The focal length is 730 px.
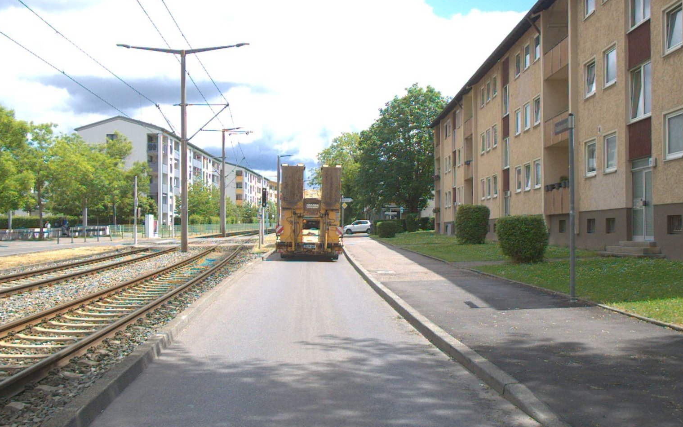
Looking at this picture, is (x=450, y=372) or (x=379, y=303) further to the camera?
(x=379, y=303)

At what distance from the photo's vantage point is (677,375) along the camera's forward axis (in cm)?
657

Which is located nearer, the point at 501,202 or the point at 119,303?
the point at 119,303

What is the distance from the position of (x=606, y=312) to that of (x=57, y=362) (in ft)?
24.6

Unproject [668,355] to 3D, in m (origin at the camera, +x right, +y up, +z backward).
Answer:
(3.30, -1.37, -7.46)

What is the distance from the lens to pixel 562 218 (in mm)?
29880

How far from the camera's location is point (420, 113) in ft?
222

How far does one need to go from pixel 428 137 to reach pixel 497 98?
26853 mm

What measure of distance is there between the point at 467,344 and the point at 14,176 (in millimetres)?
37252

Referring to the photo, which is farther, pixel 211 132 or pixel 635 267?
pixel 211 132

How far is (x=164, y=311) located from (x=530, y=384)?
25.1 ft

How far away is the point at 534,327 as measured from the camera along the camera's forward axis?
9395 millimetres

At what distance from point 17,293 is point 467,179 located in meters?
38.1

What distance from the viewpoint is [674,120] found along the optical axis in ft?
66.7

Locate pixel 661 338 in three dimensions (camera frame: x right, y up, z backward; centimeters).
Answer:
(364, -136, -841)

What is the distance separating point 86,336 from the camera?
10004 millimetres

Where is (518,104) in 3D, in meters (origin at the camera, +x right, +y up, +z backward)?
(8.92, 5.24, -37.10)

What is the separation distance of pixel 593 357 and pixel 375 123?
225 feet

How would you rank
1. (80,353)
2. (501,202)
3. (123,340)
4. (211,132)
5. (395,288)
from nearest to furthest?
(80,353) → (123,340) → (395,288) → (211,132) → (501,202)

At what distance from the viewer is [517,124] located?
37.5 metres

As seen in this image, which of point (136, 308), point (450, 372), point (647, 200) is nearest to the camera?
point (450, 372)

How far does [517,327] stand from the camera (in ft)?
31.1

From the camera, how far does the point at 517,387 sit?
6.39m
